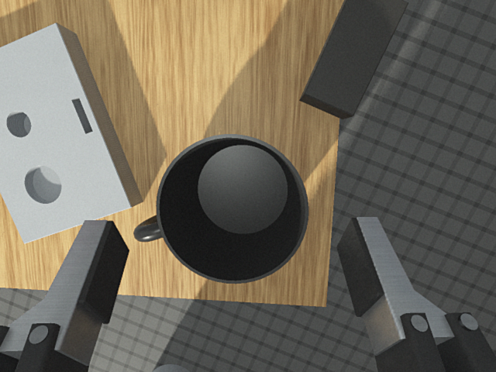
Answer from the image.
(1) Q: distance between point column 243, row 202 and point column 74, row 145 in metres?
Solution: 0.128 m
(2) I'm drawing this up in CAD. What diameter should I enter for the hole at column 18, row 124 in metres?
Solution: 0.019 m
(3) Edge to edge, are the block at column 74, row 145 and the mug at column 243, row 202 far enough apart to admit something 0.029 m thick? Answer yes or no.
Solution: No
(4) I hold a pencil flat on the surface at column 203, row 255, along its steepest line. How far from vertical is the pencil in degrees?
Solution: 1°
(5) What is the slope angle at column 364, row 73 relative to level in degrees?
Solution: 0°
